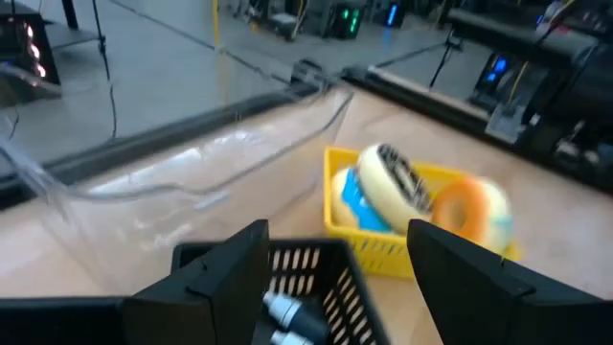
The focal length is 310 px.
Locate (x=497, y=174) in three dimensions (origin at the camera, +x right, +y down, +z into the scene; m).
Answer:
(0.272, -0.002, 0.445)

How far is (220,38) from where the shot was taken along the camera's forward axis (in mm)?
3435

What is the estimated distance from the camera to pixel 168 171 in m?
0.310

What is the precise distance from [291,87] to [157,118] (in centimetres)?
22.6

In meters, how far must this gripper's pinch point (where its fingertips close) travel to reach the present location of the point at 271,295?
0.126

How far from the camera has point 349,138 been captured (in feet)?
1.450

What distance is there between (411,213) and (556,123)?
40.8 centimetres

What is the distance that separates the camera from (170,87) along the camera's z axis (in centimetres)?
219.3

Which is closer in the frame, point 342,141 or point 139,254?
point 139,254

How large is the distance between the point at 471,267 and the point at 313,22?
476.8cm

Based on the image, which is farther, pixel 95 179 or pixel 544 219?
pixel 544 219

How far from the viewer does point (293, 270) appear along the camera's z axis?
21.3 cm

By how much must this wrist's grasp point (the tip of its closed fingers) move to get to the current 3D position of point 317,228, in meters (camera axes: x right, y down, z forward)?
(-0.002, 0.029, 0.179)

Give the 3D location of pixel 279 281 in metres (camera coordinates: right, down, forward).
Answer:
(-0.021, 0.072, 0.215)

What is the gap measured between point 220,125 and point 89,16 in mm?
3386

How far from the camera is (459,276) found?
0.249 ft

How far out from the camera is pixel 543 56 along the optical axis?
76.7cm

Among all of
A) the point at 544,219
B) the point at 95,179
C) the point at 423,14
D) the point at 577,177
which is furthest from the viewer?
the point at 423,14

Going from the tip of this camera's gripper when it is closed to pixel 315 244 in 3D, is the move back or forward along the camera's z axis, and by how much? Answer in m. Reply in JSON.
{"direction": "forward", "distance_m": 0.098}

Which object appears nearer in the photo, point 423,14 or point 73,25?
point 73,25

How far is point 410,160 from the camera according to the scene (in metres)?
0.428

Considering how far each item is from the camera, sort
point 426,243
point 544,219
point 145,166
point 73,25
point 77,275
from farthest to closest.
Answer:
1. point 73,25
2. point 544,219
3. point 145,166
4. point 77,275
5. point 426,243

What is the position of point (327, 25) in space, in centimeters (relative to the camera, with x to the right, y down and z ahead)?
(24.8, -207.6, 425.2)

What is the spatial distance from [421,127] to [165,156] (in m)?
0.399

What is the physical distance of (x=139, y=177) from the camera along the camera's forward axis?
29.4 cm

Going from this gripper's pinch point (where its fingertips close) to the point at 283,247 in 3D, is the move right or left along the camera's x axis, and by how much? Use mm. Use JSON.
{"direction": "left", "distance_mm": 27}

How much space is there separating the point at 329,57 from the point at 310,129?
3519 mm
